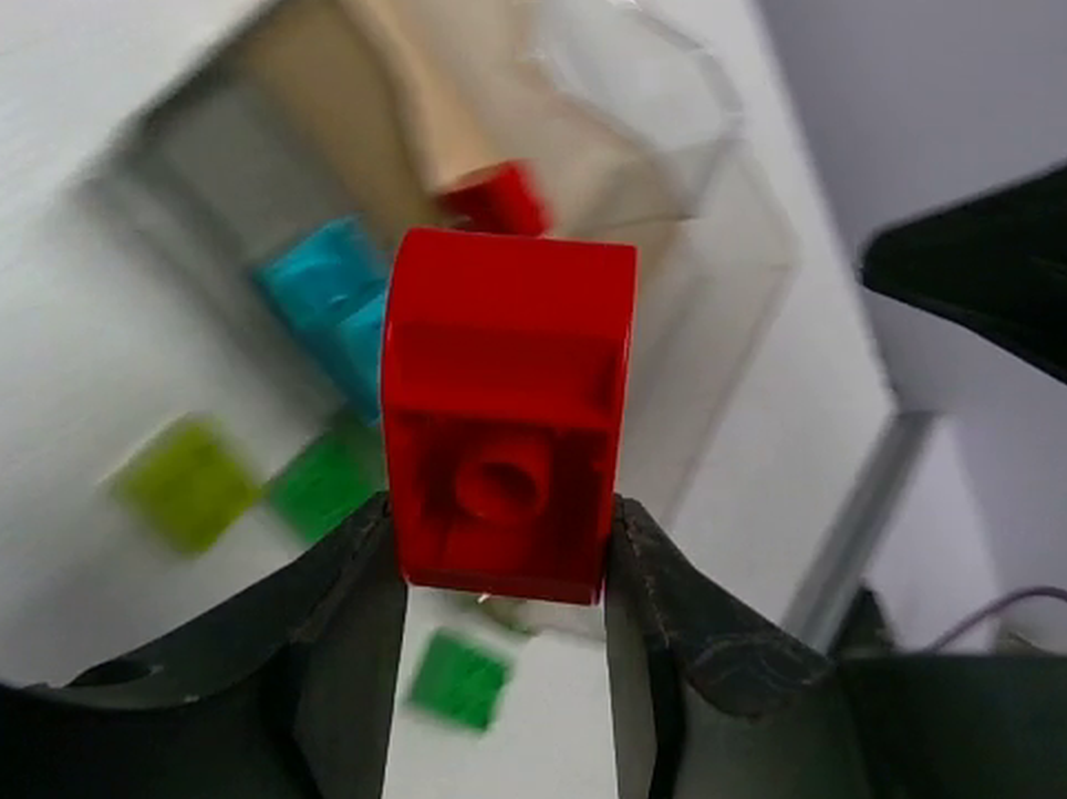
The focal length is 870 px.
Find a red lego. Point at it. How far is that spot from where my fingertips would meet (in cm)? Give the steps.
Where the fingertips would meet: at (505, 516), depth ≈ 14.9 cm
Red lego: at (505, 348), depth ≈ 11.8 cm
Ahead = object depth − fingertip depth = 11.8 − 14.9 = -3.1 cm
Right of the fingertips ≈ 0.1 cm
Down from the fingertips ≈ -2.6 cm
Total distance = √(ahead² + right² + down²) = √((-3.1)² + 0.1² + (-2.6)²) = 4.0 cm
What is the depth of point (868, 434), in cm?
63.3
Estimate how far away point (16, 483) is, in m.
0.244
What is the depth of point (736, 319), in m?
0.502
